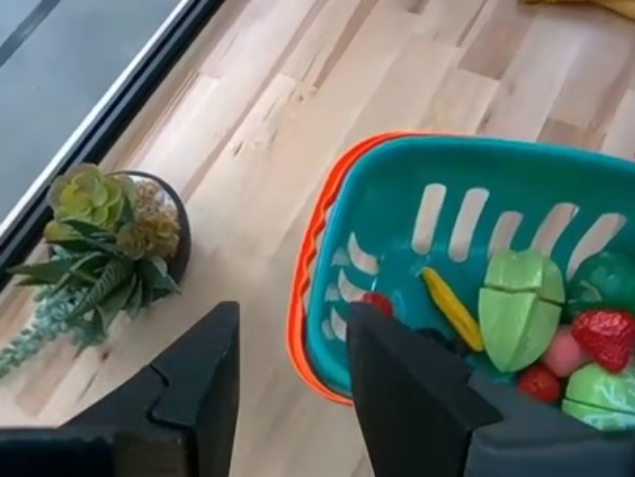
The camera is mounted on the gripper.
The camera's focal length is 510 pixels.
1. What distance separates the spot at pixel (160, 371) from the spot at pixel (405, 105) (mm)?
roughly 405 millimetres
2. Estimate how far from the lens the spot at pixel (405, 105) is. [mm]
roughly 441 millimetres
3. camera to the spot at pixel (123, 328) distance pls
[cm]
roughly 37.2 centimetres
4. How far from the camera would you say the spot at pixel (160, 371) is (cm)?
roughly 7.0 centimetres
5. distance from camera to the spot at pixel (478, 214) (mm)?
roughly 375 millimetres
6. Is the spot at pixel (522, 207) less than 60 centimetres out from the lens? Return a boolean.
true
